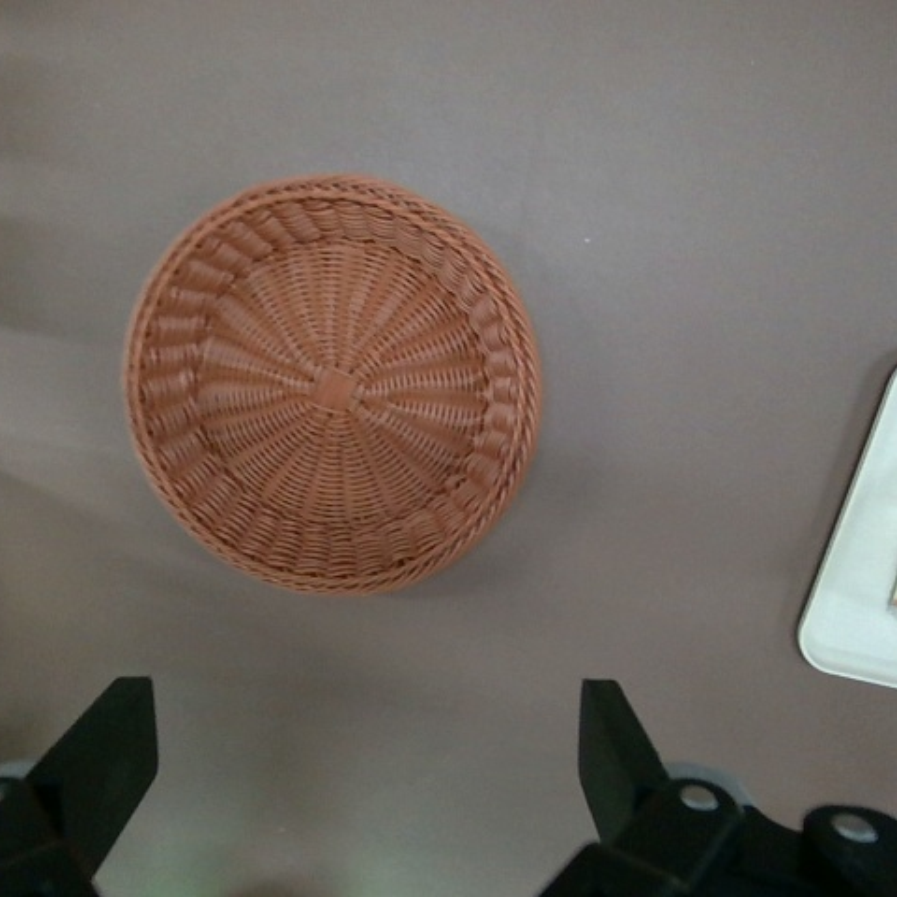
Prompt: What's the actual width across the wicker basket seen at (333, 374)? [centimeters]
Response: 28.7 centimeters

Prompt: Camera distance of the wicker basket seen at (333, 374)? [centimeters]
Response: 53.9 centimeters

